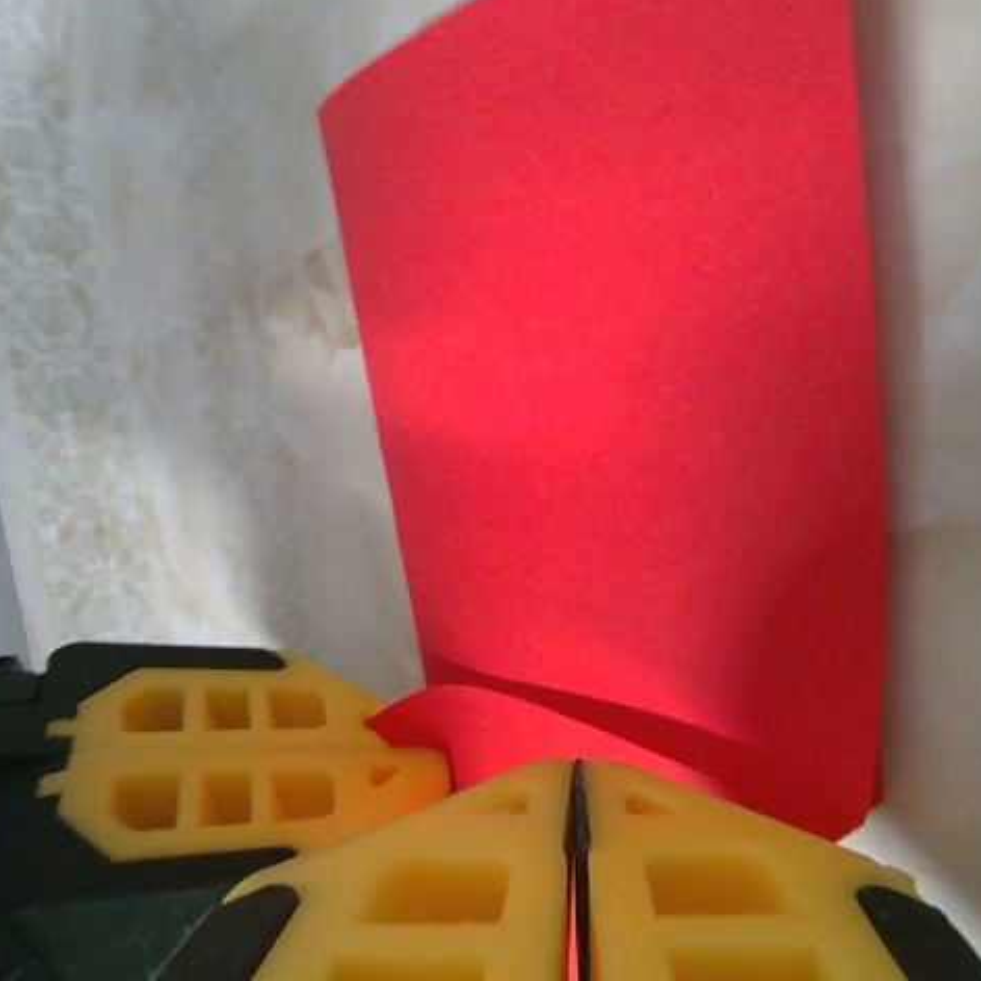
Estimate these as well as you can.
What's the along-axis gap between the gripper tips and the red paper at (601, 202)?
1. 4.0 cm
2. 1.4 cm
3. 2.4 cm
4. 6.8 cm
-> 1
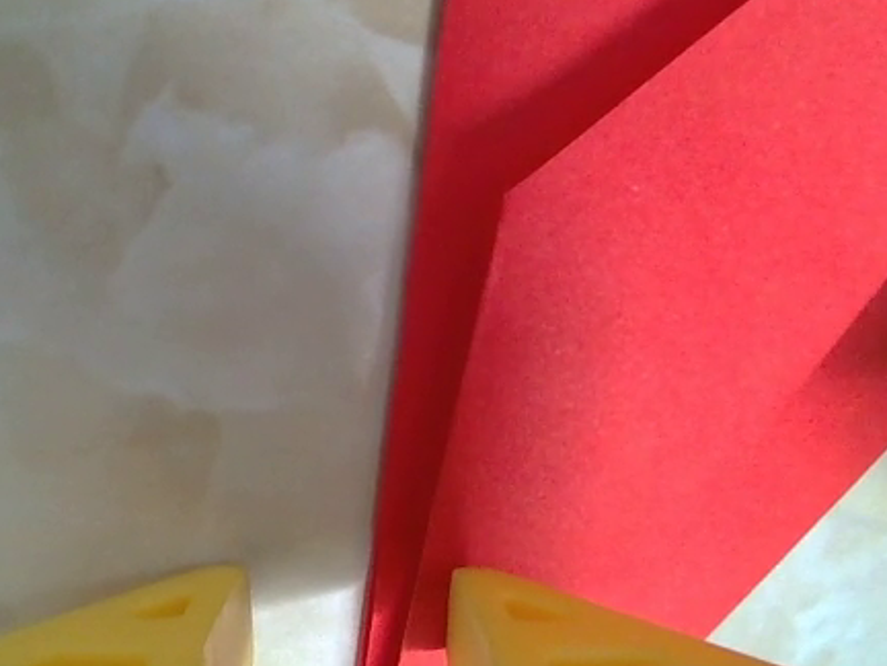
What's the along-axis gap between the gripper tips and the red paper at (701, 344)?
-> 2.3 cm
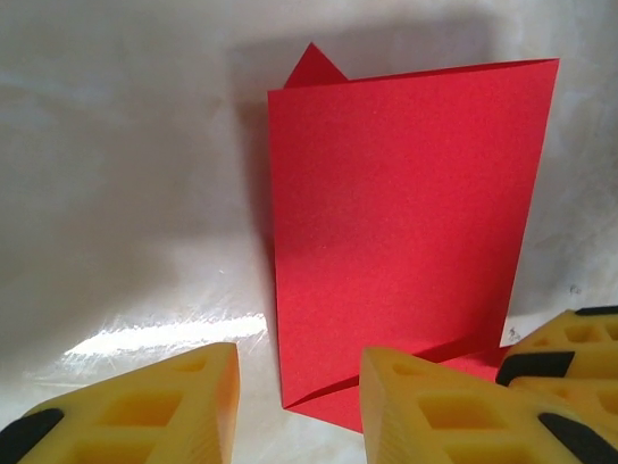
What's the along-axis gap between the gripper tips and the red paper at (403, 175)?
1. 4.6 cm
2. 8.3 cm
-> 1
